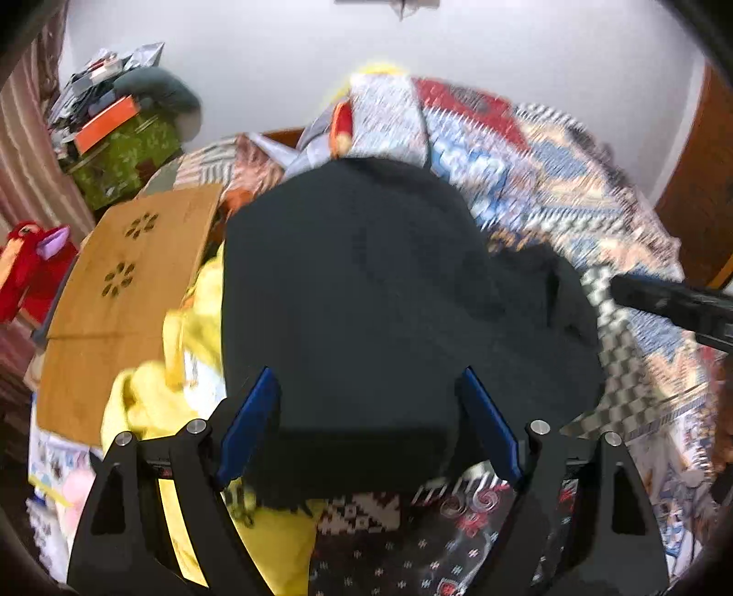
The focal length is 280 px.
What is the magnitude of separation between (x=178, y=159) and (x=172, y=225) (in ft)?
1.321

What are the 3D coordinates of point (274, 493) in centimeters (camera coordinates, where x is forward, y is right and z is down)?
(11.8, -5.0, 10.7)

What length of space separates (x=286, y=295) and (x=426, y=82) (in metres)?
0.455

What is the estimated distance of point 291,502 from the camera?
12.3cm

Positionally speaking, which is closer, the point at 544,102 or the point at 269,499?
the point at 269,499

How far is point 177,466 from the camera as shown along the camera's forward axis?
1.89 inches

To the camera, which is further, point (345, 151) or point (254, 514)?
point (345, 151)

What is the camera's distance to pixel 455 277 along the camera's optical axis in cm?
17.3

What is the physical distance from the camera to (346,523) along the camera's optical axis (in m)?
0.140

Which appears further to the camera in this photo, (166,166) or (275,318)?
(166,166)

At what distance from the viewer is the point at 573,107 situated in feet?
2.889

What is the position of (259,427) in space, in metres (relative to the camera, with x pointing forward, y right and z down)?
(0.083, -0.036, 0.045)

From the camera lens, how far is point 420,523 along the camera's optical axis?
0.141m

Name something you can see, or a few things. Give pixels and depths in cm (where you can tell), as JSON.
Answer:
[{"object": "yellow cloth", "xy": [153, 401], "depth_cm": 16.3}, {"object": "red plush toy", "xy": [32, 266]}, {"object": "wooden lap table", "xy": [128, 284], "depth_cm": 30.7}, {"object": "patterned bedspread", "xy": [573, 184], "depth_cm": 36.6}, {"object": "large black garment", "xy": [367, 298], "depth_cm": 15.7}]

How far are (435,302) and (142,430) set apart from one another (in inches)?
10.30

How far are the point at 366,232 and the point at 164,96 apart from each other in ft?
4.180

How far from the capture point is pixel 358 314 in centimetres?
15.2

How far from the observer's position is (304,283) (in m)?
0.162
